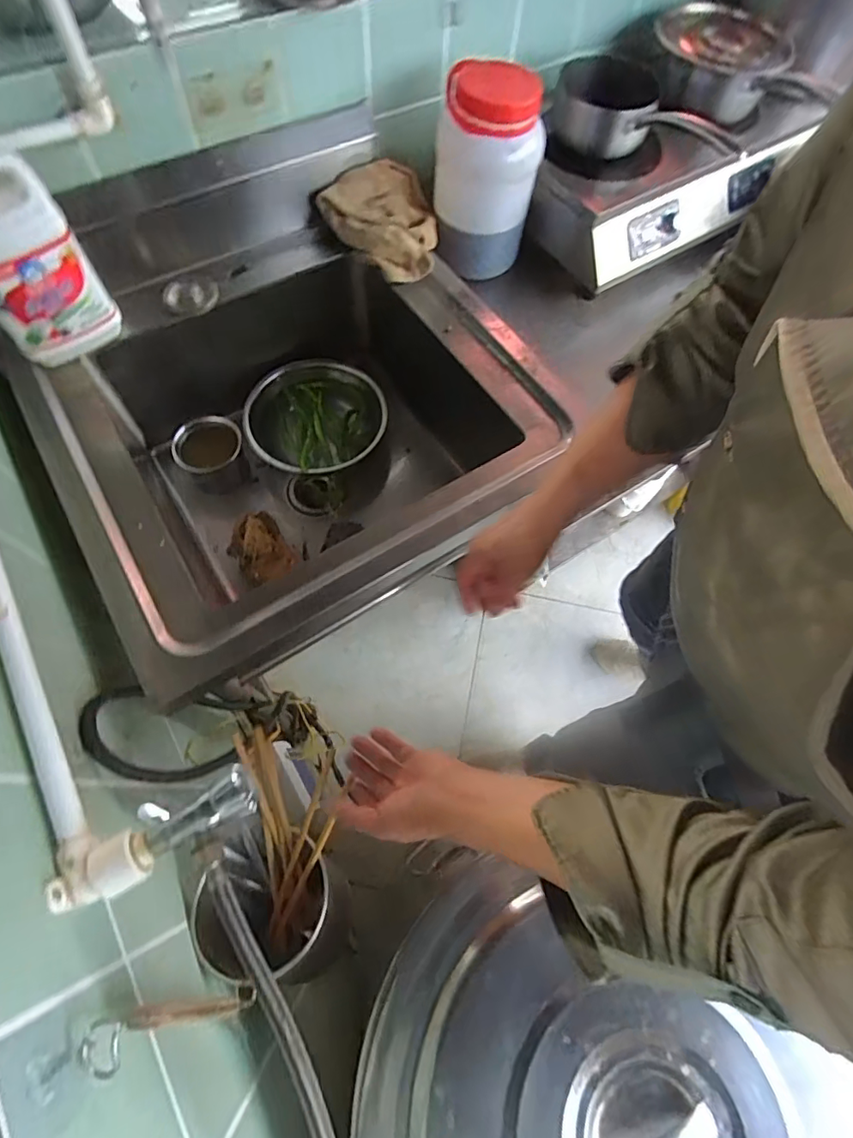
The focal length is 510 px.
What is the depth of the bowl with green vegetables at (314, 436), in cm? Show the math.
Opposite edges: (314, 360), (314, 514)
True span ~ 31.0 cm
Span in the image = 514 - 360 = 154 px
Depth = focal length * true span / span in the image = 510 * 31.0 / 154 = 102.7 cm
